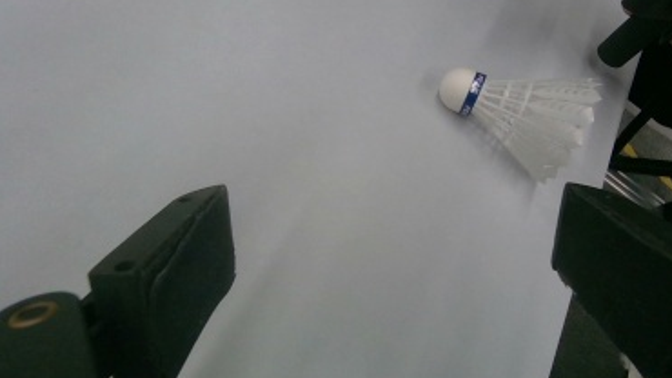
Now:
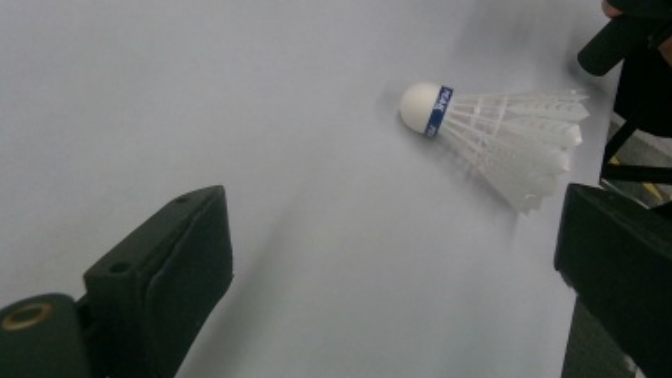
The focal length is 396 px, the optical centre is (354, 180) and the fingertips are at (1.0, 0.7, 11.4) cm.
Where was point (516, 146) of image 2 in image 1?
[538, 124]
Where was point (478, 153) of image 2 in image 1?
[505, 130]
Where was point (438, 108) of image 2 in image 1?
[473, 91]
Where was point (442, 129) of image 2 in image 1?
[475, 109]
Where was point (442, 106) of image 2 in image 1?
[476, 89]
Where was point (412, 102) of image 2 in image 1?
[450, 85]
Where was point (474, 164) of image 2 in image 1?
[501, 140]
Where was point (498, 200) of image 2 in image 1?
[520, 171]
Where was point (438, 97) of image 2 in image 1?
[473, 81]
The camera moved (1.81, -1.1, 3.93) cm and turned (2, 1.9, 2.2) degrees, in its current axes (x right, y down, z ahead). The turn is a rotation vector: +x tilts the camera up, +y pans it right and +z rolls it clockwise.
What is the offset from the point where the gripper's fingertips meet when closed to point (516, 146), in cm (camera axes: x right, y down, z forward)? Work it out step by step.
In image 1: (538, 124)
Lens distortion: small
With the camera's turn undone = (538, 124) rotated by (-2, -1.9, -2.2) degrees = (520, 132)
Disparity in y = 132 − 146 = -14 px
Pixels from centre = 132 − 180 = -48 px
Depth = (focal length × move down − pixels from centre × move ahead) ÷ disparity = (396 × (-1.1) − (-48) × 3.93) ÷ (-14) = (-435.6 − (-188.64)) ÷ (-14) = -246.96 ÷ (-14) = 17.6 cm
Right of the camera = (x − centre x) × depth ÷ focal length = (516 − 354) × 17.6 ÷ 396 = 7.2 cm
Down from the camera = (y − centre y) × depth ÷ focal length = (146 − 180) × 17.6 ÷ 396 = -1.5 cm
Offset = (right, down, depth) − fingertips = (7.2, -1.5, 17.6) − (1.0, 0.7, 11.4) = (6.2, -2.2, 6.2) cm
If I closed now, would that point be between the fingertips? no
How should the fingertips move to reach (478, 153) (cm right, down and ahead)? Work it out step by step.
In image 1: (505, 130)
Lens distortion: small
With the camera's turn undone = (505, 130) rotated by (-2, -1.9, -2.2) degrees = (488, 139)
Disparity in y = 139 − 153 = -14 px
Pixels from centre = 139 − 180 = -41 px
Depth = (focal length × move down − pixels from centre × move ahead) ÷ disparity = (396 × (-1.1) − (-41) × 3.93) ÷ (-14) = (-435.6 − (-161.13)) ÷ (-14) = -274.47 ÷ (-14) = 19.6 cm
Right of the camera = (x − centre x) × depth ÷ focal length = (478 − 354) × 19.6 ÷ 396 = 6.1 cm
Down from the camera = (y − centre y) × depth ÷ focal length = (153 − 180) × 19.6 ÷ 396 = -1.3 cm
Offset = (right, down, depth) − fingertips = (6.1, -1.3, 19.6) − (1.0, 0.7, 11.4) = (5.1, -2.0, 8.2) cm
If I closed now, would that point be between the fingertips? no
